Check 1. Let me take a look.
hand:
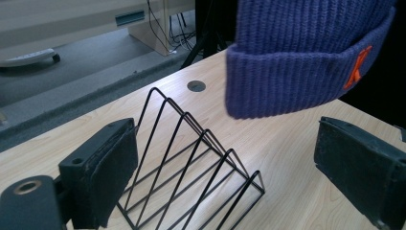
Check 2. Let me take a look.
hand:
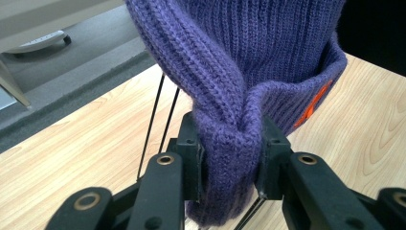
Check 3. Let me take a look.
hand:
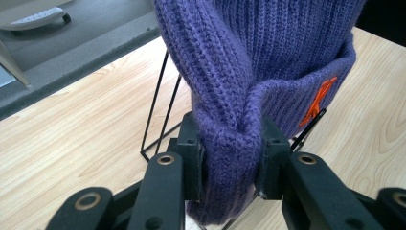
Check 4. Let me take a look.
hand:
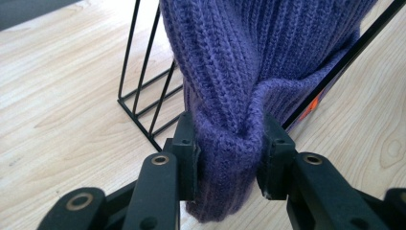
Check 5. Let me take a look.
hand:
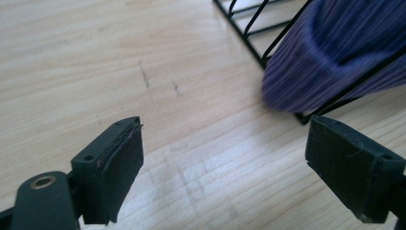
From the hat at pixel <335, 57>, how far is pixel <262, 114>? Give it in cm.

~6.3 centimeters.

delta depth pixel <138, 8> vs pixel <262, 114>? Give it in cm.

~5.0 centimeters.

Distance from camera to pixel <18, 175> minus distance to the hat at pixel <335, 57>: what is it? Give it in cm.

~2.4 centimeters.

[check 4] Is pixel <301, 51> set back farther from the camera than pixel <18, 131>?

No.

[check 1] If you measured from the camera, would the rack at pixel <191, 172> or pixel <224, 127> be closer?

The rack at pixel <191, 172>.

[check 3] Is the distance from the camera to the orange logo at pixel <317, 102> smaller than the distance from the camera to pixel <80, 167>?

Yes.

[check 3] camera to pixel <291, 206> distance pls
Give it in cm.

~6.7 centimeters.

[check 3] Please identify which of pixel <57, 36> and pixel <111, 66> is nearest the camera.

Pixel <111, 66>.

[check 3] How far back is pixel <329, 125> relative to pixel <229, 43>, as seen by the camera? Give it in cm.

~26.5 centimeters.

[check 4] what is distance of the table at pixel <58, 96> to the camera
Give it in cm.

~24.4 centimeters.

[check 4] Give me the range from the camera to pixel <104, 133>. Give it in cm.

~22.3 centimeters.

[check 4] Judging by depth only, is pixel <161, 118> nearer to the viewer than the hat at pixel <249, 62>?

No.

